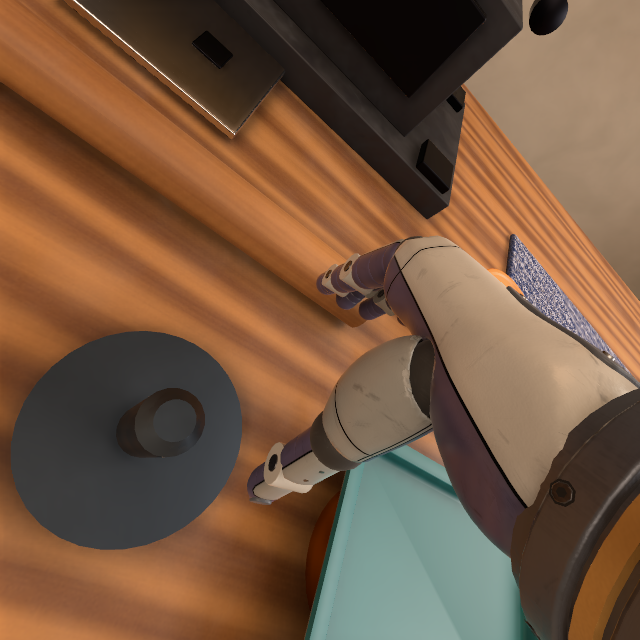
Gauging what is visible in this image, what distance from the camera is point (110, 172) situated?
243 millimetres

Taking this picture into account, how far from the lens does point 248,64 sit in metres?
0.336

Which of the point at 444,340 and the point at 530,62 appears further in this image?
the point at 530,62

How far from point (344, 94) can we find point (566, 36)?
2004mm

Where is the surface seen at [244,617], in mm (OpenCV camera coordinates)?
(-44, 174, 209)

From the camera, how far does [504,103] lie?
6.349 feet

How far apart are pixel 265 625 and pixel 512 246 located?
584 mm

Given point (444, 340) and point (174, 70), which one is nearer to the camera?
point (444, 340)

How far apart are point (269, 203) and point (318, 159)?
14.6cm

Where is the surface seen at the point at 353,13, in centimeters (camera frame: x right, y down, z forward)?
(3.1, -28.7, 33.4)

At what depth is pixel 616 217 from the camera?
7.390 feet

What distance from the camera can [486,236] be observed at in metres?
0.551

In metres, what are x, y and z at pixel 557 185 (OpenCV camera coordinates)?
(1.463, -0.828, 2.201)

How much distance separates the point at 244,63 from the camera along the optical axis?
33.3 cm

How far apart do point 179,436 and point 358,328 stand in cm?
21.5

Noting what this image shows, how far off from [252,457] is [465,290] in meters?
0.193

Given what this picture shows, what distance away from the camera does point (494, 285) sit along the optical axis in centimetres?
10.3

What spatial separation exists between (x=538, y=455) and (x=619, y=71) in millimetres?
2451

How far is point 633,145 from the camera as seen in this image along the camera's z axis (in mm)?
1917

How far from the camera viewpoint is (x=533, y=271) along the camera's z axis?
0.591 m

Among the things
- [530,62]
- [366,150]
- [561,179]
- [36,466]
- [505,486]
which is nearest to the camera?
[505,486]

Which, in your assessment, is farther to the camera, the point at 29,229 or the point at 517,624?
the point at 517,624

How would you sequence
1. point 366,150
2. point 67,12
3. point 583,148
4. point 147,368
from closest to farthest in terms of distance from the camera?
point 147,368
point 67,12
point 366,150
point 583,148
